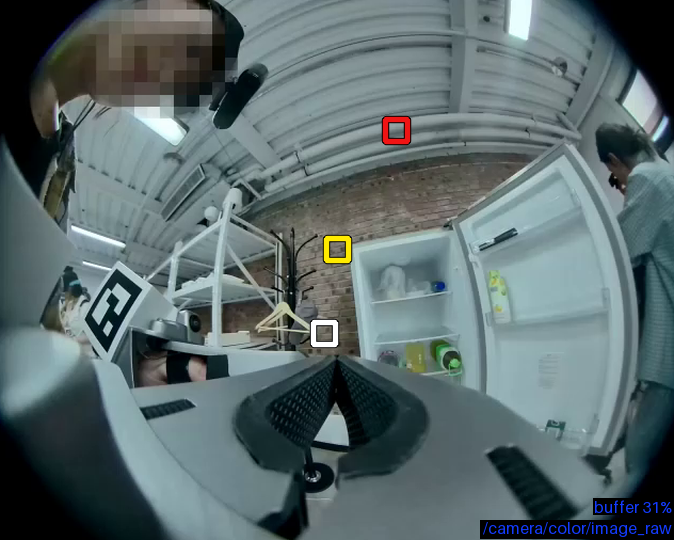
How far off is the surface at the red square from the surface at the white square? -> 5.8 feet
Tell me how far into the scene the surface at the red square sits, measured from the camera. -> 3.4 feet
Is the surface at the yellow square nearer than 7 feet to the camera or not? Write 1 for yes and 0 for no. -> 1
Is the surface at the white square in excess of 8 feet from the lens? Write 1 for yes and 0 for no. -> 0
